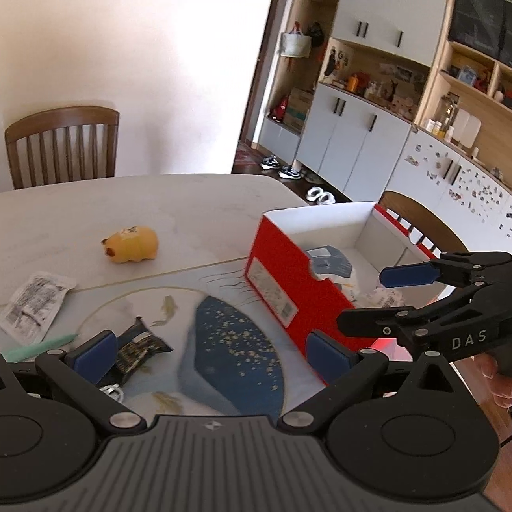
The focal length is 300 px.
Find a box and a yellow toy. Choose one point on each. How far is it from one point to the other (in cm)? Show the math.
Box: at (299, 102), depth ≈ 236.3 cm
Yellow toy: at (137, 242), depth ≈ 38.2 cm
Offset in the image plane ≈ 171.0 cm
Depth offset = 236.3 − 38.2 = 198.1 cm
Total distance = √(offset in the image plane² + depth offset²) = √(171.0² + 198.1²) = 261.7 cm
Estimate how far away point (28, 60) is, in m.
0.71
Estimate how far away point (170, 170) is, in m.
1.32
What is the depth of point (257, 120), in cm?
289.9
